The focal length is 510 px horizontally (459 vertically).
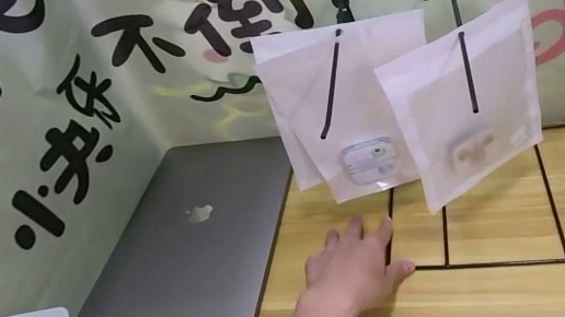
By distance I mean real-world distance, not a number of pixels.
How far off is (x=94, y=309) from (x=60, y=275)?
2.84 inches

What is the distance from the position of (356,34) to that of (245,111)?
0.319m

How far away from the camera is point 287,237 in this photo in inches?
26.31

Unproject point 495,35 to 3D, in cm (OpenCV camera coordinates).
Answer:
(18.4, -11.7, 41.5)

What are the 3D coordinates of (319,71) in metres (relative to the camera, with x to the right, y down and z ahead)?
(0.034, -0.091, 0.481)

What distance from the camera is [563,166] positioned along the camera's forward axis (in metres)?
0.587

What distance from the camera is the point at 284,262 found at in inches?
25.34

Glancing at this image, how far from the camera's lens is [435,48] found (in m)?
0.411

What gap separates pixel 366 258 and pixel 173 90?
37.7 centimetres

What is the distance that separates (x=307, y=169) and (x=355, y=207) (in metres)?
0.097

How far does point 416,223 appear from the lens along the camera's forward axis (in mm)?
609

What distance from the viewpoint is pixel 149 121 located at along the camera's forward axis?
791 mm

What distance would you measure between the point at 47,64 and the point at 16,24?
61 millimetres

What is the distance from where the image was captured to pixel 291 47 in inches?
18.90

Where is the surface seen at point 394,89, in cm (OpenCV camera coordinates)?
(9.3, -6.3, 42.1)

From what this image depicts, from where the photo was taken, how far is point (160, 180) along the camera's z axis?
31.76 inches

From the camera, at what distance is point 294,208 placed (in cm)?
69.5
